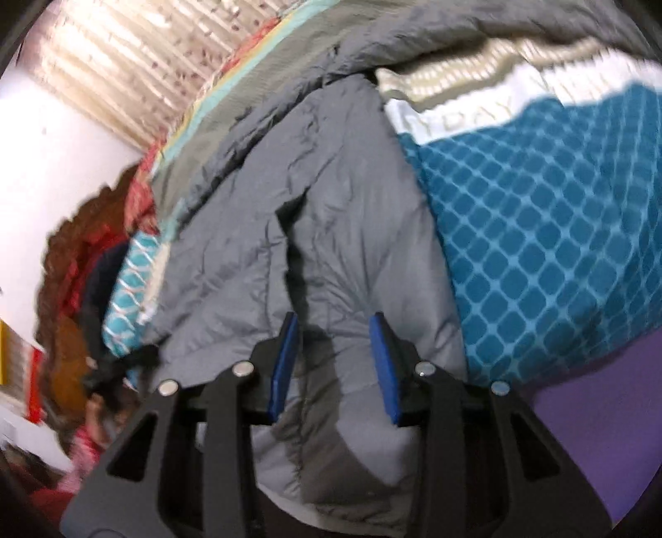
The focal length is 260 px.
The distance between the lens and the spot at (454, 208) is 11.9cm.
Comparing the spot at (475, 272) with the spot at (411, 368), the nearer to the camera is the spot at (411, 368).
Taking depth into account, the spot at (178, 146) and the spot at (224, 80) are 33.2cm apart.
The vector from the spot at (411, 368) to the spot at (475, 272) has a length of 5.4cm.
